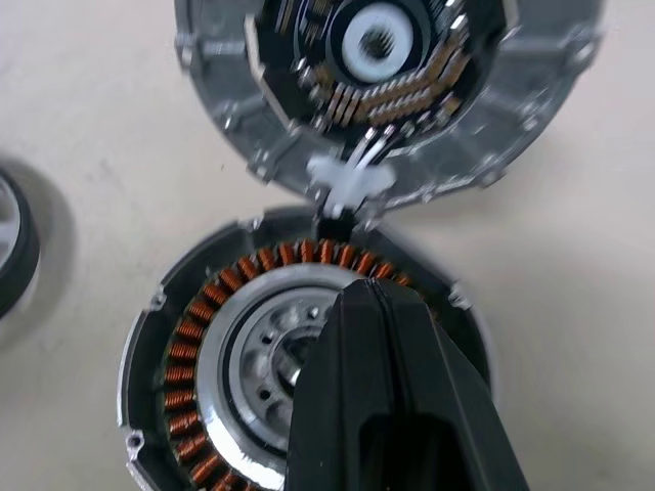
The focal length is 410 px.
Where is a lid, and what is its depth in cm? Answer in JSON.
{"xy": [376, 106], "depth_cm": 10.6}
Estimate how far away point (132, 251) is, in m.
0.143
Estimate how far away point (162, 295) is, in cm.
10.9
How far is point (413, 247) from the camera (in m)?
0.121
